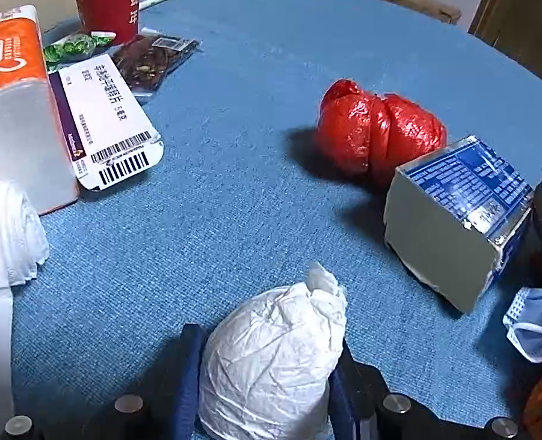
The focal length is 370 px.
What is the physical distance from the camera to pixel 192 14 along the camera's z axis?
0.342 metres

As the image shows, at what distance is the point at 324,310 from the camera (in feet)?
0.326

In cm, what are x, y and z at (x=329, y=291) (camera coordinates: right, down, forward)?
(1.8, 2.1, 10.9)

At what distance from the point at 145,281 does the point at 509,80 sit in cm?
50.7

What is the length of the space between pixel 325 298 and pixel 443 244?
73 mm

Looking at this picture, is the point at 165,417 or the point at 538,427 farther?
the point at 538,427

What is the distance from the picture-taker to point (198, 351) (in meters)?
0.103

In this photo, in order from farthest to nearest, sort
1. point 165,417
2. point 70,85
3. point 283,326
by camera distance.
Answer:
point 70,85 → point 283,326 → point 165,417

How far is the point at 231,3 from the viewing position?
381mm

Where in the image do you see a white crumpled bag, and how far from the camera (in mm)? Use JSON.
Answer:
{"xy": [274, 363], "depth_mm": 91}

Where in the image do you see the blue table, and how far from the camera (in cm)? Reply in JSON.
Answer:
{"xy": [258, 165], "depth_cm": 19.7}

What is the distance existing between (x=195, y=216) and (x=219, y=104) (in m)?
0.096

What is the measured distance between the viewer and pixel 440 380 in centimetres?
13.3

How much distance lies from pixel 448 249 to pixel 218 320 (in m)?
0.099

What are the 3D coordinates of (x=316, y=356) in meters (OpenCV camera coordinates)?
(0.012, 0.035, 0.092)

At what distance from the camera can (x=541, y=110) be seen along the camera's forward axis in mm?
367

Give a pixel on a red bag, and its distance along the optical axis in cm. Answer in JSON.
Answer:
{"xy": [379, 129], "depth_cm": 17.5}

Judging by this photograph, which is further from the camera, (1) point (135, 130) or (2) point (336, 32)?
(2) point (336, 32)

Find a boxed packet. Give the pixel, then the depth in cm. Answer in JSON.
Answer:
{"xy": [105, 117], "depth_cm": 17.8}

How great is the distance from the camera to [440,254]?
14.8cm

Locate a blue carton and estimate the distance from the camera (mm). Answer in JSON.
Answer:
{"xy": [457, 213], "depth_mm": 137}

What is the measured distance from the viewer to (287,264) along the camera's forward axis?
0.521 feet
